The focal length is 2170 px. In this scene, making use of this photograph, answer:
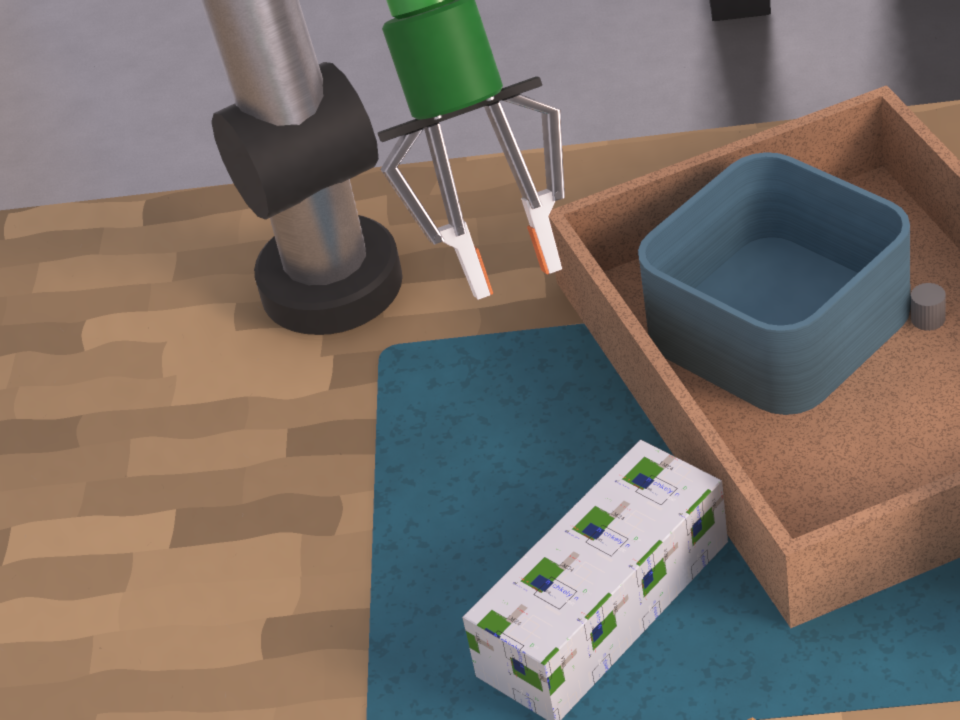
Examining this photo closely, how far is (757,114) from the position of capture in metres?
2.921

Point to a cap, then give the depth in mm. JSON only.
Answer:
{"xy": [928, 306], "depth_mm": 1625}

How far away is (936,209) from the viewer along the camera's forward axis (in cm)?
171.5

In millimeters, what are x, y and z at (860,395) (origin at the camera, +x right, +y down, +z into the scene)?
(281, 26, 1603)

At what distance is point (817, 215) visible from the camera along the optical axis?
1687 millimetres

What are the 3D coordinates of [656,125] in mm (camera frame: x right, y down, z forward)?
(239, -317, 2934)

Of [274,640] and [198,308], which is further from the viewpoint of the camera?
[198,308]

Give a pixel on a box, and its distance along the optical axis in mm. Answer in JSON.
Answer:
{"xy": [596, 580], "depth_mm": 1430}

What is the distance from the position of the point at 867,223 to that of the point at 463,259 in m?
0.429

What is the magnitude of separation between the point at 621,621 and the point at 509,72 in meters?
1.723

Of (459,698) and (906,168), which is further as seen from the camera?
(906,168)

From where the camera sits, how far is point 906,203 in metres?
1.748

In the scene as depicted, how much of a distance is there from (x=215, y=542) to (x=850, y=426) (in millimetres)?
472

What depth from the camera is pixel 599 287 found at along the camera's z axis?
1.621m

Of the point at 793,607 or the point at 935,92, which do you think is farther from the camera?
the point at 935,92

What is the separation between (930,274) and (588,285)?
0.270 metres

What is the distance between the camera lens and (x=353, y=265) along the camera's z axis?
1.731 metres

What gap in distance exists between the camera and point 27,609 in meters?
1.572

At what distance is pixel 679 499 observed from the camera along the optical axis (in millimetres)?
1471
